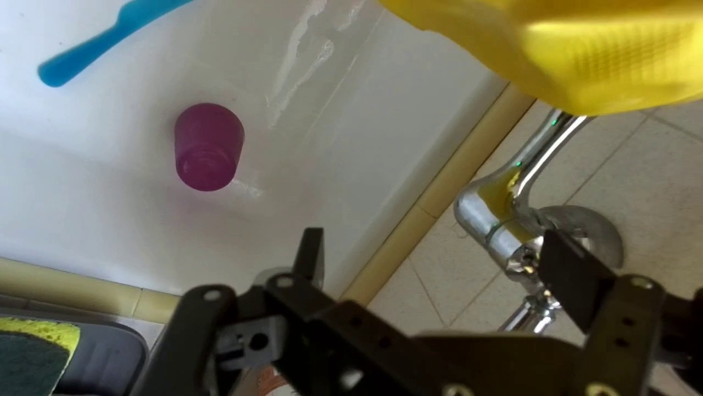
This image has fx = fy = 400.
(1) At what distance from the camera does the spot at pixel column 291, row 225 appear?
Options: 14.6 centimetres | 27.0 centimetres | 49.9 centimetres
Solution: 49.9 centimetres
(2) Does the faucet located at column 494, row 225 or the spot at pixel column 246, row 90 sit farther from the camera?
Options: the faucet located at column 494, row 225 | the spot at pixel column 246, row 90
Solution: the spot at pixel column 246, row 90
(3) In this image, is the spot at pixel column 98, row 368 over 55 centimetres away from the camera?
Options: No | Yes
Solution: No
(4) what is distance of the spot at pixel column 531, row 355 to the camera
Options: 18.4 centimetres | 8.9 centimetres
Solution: 8.9 centimetres
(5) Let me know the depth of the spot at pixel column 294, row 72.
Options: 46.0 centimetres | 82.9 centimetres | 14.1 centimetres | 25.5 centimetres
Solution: 46.0 centimetres
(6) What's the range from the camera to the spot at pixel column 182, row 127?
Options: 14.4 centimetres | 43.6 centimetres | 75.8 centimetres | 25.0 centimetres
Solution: 43.6 centimetres
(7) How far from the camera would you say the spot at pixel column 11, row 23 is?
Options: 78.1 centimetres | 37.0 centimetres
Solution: 37.0 centimetres
